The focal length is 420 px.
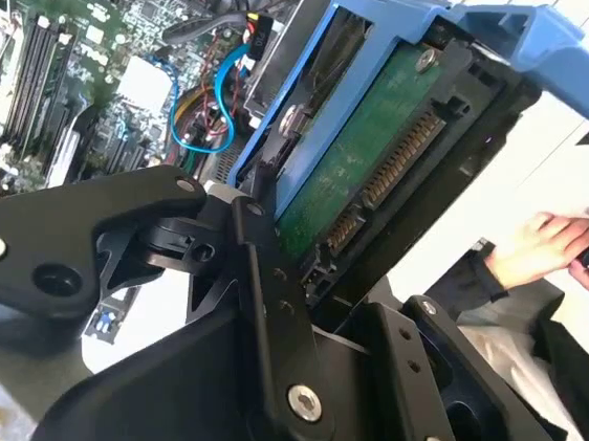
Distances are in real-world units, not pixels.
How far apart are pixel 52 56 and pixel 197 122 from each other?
14.5 cm

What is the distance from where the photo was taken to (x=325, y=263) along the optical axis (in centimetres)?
10.9

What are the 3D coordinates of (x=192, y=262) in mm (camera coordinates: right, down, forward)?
(-27, 11, 107)

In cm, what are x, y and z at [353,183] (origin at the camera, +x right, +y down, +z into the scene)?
(1.5, -0.9, 10.6)

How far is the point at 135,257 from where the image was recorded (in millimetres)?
102

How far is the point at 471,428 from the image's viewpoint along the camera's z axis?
0.099 m

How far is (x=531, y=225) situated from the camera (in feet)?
2.112

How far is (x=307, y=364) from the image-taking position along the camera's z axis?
73 mm

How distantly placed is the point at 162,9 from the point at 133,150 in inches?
5.80

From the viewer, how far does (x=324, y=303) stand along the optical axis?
0.113 metres

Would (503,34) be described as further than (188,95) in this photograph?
No

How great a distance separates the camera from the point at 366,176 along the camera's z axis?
0.102 meters

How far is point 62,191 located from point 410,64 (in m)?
0.086

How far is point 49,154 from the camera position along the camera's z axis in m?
0.438

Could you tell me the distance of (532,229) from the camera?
64.3 cm

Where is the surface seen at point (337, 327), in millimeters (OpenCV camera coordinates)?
(12, 29, 115)

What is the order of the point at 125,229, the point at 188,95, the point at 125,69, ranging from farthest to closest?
the point at 125,69 > the point at 188,95 > the point at 125,229

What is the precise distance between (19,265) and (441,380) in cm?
9.9

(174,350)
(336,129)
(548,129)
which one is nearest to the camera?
(174,350)

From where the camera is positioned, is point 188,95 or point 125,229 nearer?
point 125,229

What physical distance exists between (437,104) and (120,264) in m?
0.082
